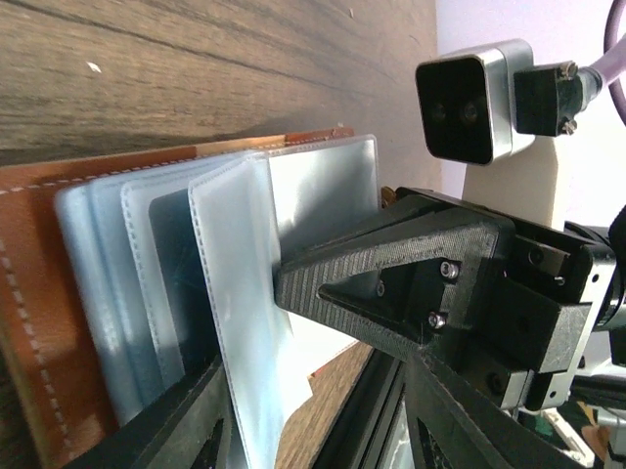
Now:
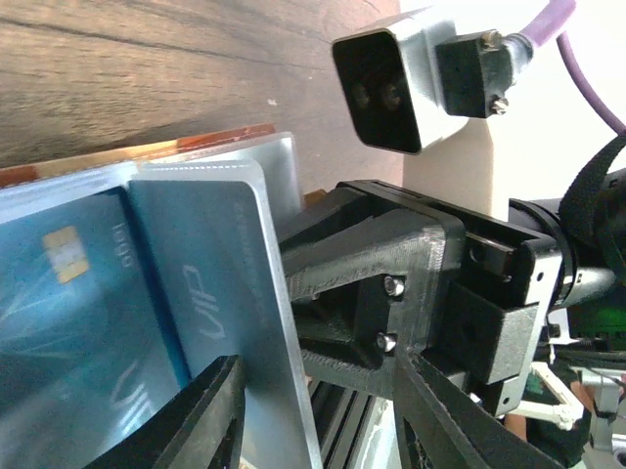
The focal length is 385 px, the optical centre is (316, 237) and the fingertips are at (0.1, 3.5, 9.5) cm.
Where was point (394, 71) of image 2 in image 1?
[474, 92]
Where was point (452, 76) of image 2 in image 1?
[526, 99]
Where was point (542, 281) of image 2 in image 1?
[596, 284]
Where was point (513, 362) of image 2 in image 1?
[563, 357]
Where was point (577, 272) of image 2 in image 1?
[624, 295]
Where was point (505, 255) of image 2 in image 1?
[562, 258]
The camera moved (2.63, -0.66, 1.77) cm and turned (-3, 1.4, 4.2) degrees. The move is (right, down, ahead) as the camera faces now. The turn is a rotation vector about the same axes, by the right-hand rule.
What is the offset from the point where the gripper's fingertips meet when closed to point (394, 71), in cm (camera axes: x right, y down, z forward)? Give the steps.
In image 1: (474, 92)
Lens distortion: small
With the camera's turn undone = (474, 92) rotated by (3, -1.4, -4.2) degrees = (455, 59)
Shift in x = 455 - 394 = 61 px
Pixels from centre = 455 - 316 = 139 px
Depth = (focal length · move right - pixels from centre · move ahead) / shift = (385 · 2.63 - 139 · 1.77) / 61 = (1012.55 - 246.03) / 61 = 766.52 / 61 = 12.6 cm
Right of the camera = (x - centre x) · depth / focal length = (394 - 316) · 12.6 / 385 = 2.6 cm
Down from the camera = (y - centre y) · depth / focal length = (71 - 237) · 12.6 / 385 = -5.4 cm
From the fingertips = (right, down, depth) - fingertips = (2.6, -5.4, 12.6) - (0.1, 3.5, 9.5) = (2.5, -8.9, 3.1) cm
If I closed now, would that point be between the fingertips? no
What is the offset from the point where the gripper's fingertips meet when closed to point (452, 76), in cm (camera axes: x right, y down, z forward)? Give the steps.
In image 1: (526, 99)
Lens distortion: small
With the camera's turn undone = (526, 99) rotated by (3, -1.4, -4.2) degrees = (507, 63)
Shift in x = 507 - 452 = 55 px
Pixels from centre = 507 - 316 = 191 px
Depth = (focal length · move right - pixels from centre · move ahead) / shift = (385 · 2.63 - 191 · 1.77) / 55 = (1012.55 - 338.07) / 55 = 674.48 / 55 = 12.3 cm
Right of the camera = (x - centre x) · depth / focal length = (452 - 316) · 12.3 / 385 = 4.3 cm
Down from the camera = (y - centre y) · depth / focal length = (76 - 237) · 12.3 / 385 = -5.1 cm
From the fingertips = (right, down, depth) - fingertips = (4.3, -5.1, 12.3) - (0.1, 3.5, 9.5) = (4.2, -8.6, 2.8) cm
If I closed now, would that point be between the fingertips? no
